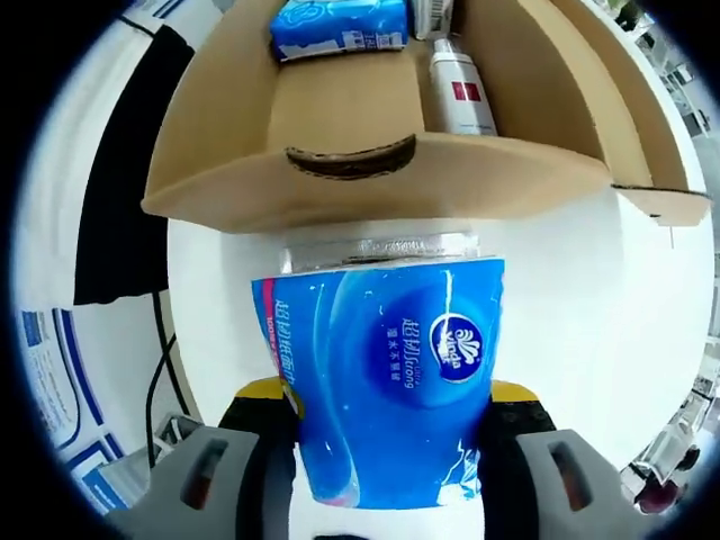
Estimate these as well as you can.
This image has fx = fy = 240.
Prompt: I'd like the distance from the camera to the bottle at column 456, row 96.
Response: 3.8 inches

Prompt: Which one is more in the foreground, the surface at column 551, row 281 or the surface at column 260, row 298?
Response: the surface at column 260, row 298

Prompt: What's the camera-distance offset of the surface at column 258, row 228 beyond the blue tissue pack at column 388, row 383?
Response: 2.2 inches

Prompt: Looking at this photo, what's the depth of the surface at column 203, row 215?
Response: 2.9 inches

